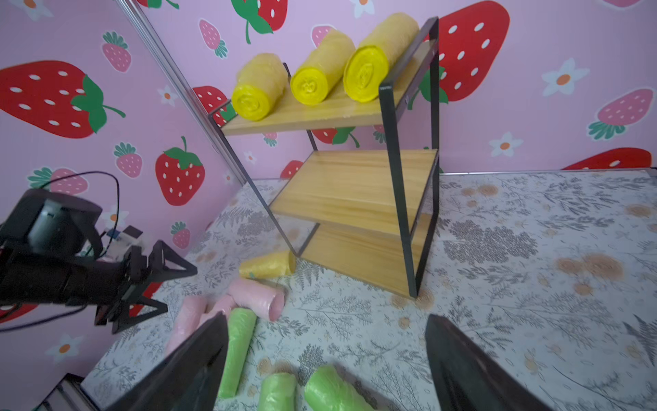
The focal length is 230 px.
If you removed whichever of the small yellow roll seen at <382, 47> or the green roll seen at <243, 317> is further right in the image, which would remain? the green roll
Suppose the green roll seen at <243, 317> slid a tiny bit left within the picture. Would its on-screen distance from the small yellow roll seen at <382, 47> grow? yes
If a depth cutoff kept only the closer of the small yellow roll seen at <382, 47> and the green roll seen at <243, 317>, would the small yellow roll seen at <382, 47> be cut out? no
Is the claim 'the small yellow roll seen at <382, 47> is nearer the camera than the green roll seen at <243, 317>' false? no
